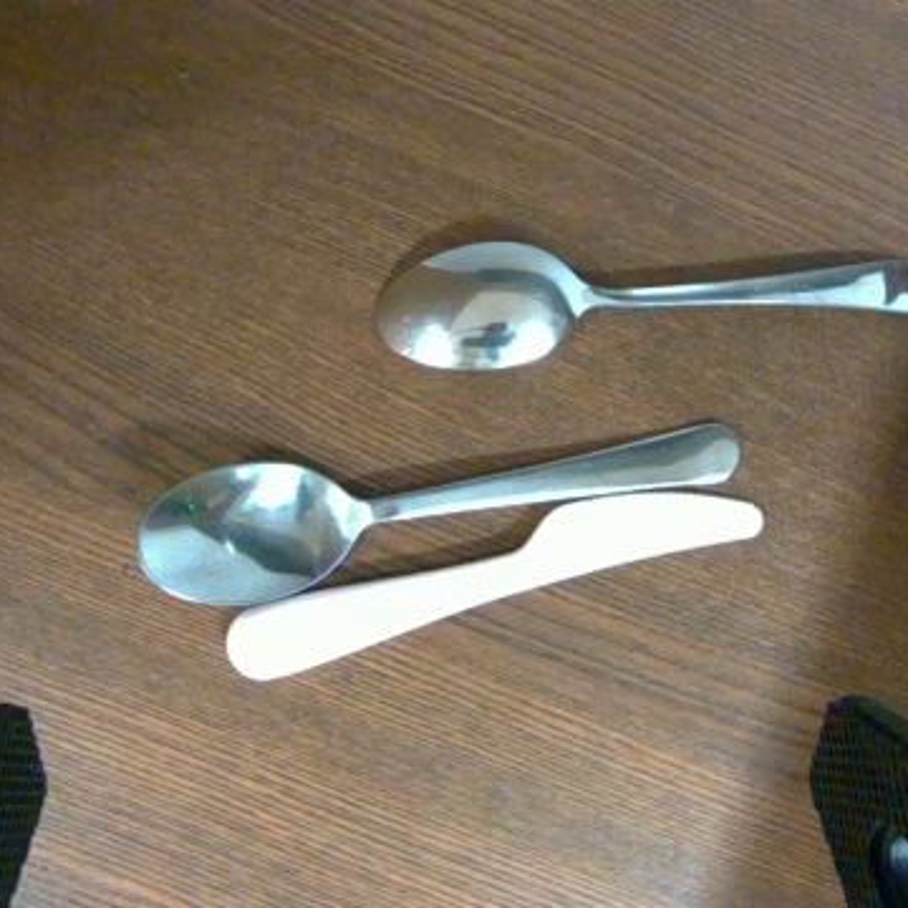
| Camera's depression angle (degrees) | 80 deg |
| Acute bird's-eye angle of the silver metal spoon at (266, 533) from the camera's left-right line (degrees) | 7 deg |
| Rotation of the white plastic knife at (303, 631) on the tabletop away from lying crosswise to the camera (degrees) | 16 deg |
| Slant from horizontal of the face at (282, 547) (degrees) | 25 deg |
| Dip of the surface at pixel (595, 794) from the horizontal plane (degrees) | 0 deg |
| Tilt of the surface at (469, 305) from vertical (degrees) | 78 deg |
